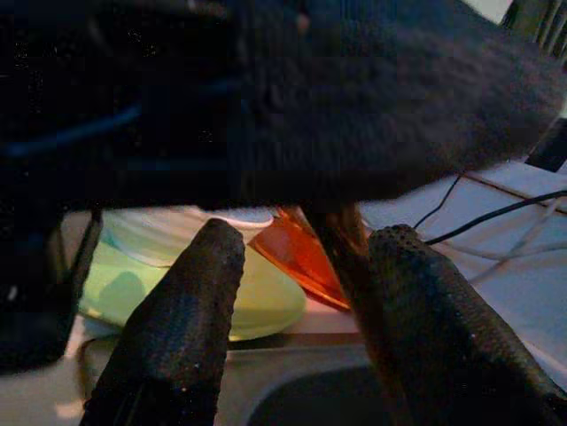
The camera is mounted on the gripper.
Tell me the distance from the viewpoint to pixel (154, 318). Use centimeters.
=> The camera is 6.2 centimeters from pixel (154, 318).
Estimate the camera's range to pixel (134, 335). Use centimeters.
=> That's 6.0 centimeters.
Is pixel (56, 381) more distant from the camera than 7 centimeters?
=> Yes
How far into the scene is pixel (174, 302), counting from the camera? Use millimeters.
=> Close to 64 millimeters.
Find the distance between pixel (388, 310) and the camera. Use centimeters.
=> Roughly 8.2 centimeters from the viewpoint.
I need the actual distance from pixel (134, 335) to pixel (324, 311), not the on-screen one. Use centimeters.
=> I get 32.2 centimeters.
